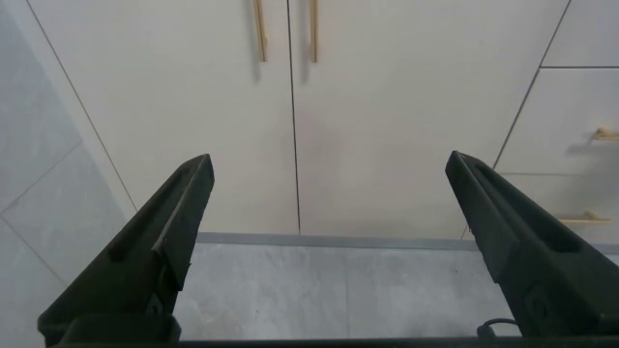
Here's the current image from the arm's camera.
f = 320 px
**Work out how far pixel (313, 38) is from the camera's viewpoint. Measure in centimeters.**
48.8

**From where this photo was taken, how far away is the cabinet doors at (289, 115), in centimeters?**
58.4

**Ranking pixel (443, 47) and pixel (250, 113) by distance from the camera, which comes out farther?**
pixel (250, 113)

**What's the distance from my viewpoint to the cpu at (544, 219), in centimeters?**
Not found.

